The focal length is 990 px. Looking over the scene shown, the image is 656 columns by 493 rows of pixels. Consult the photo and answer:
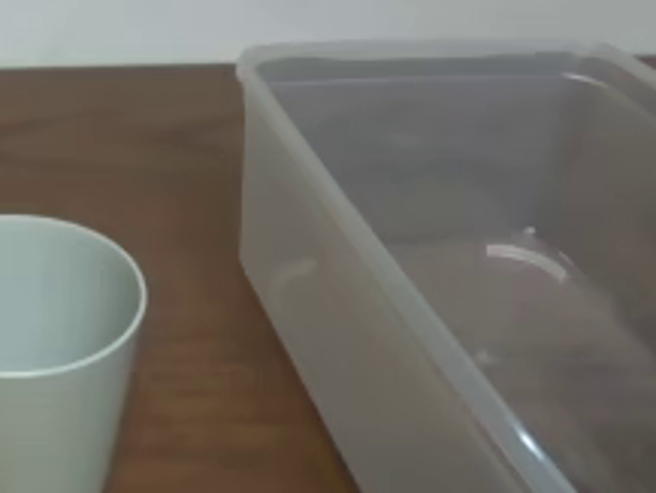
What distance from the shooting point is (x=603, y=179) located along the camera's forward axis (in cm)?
45.8

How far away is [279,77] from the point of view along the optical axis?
40.9cm

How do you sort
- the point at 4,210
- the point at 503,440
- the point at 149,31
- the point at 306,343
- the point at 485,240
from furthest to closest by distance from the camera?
the point at 149,31, the point at 485,240, the point at 4,210, the point at 306,343, the point at 503,440

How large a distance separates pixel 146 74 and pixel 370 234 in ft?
1.143

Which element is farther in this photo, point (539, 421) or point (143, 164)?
point (143, 164)

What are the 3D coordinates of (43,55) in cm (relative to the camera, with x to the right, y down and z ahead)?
(-17.6, -11.8, 58.7)

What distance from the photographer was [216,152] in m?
0.538

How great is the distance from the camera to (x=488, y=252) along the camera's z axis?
0.490m

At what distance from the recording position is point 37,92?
1.851 ft

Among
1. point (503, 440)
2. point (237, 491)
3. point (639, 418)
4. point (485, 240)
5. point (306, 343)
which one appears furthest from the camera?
point (485, 240)

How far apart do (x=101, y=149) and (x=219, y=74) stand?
13.3 cm

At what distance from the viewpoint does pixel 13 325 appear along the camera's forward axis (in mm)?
314

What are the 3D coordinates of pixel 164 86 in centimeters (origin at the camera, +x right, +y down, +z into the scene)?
(-10.2, -9.9, 59.9)

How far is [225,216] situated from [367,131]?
8.7 cm

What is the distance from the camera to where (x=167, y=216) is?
0.476 metres

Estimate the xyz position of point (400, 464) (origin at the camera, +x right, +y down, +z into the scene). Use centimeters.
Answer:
(2.1, 6.6, 30.5)

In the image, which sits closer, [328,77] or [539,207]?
[328,77]

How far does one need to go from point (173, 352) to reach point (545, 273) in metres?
0.189

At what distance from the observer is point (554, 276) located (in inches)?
18.92

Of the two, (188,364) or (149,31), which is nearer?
(188,364)

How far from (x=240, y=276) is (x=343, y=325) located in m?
0.119

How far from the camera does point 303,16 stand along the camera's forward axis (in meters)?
0.636

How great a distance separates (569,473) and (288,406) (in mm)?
104
